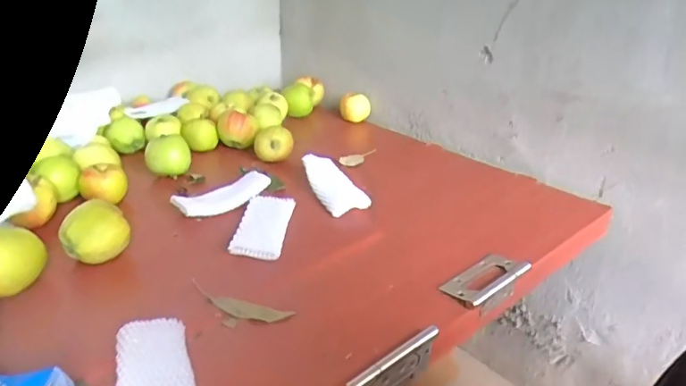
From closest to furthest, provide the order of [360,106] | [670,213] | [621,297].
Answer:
[670,213] → [621,297] → [360,106]

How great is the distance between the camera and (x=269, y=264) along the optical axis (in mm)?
549

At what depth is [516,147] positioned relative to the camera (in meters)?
0.738

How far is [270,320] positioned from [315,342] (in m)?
0.054

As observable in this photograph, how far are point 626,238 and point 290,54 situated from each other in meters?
0.833

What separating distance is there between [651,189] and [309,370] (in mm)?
473

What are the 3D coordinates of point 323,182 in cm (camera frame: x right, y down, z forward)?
(-2.6, -1.4, 67.7)

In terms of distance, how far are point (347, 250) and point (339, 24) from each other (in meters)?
0.593

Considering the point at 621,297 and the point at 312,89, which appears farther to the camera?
the point at 312,89

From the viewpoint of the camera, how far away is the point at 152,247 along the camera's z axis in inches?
23.80

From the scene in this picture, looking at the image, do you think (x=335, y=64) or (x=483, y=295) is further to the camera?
(x=335, y=64)

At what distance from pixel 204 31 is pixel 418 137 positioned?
57.9 cm

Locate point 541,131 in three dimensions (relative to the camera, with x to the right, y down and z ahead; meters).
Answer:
(0.276, -0.085, 0.704)

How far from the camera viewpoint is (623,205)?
65.3cm

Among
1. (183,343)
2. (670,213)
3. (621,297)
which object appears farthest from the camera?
(621,297)

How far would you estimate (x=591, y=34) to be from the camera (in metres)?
0.531

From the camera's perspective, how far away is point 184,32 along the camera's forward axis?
3.820 feet

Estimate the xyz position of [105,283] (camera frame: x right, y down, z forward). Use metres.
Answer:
(-0.260, 0.100, 0.557)

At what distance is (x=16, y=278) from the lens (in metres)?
0.480

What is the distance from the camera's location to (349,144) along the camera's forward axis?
974 mm

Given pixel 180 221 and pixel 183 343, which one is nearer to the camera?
pixel 183 343

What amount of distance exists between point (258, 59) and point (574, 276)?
2.766ft

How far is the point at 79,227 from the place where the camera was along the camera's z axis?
518mm
